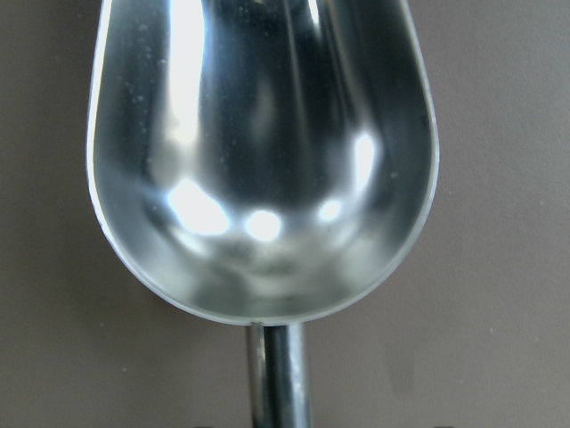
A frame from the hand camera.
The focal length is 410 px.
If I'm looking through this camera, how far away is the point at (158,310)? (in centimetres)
Roughly 16.1 cm from the viewpoint.

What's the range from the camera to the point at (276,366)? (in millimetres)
Estimated at 133 mm.

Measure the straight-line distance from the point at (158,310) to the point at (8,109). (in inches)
The distance is about 3.7 in.

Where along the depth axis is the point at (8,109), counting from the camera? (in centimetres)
Depth: 15.0 cm.

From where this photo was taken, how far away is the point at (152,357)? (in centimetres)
Looks like 16.4 cm.

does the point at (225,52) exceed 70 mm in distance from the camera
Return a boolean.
True

